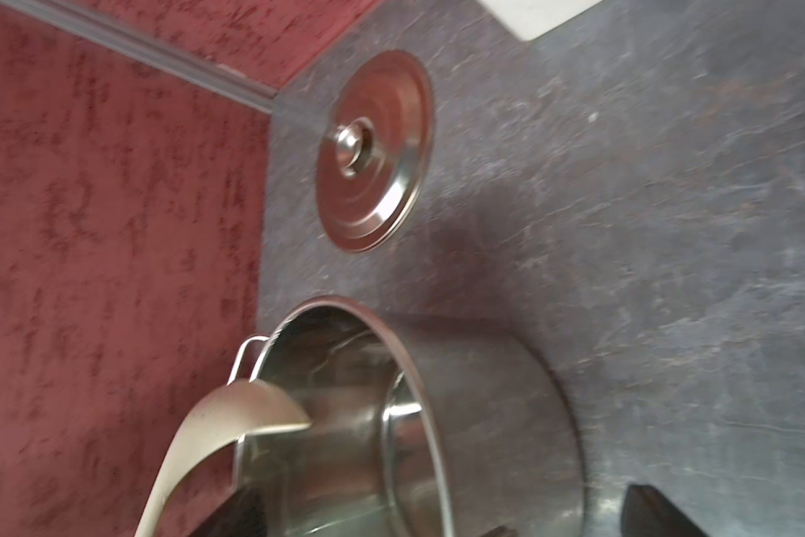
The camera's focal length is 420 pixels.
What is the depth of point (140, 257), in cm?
70.7
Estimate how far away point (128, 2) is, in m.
0.657
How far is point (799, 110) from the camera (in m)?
0.262
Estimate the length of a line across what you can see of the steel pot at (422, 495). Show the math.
Real size ≈ 29.5 cm
Opposite edges: (236, 475), (582, 475)
Size in pixels = 582 − 236 = 346 px
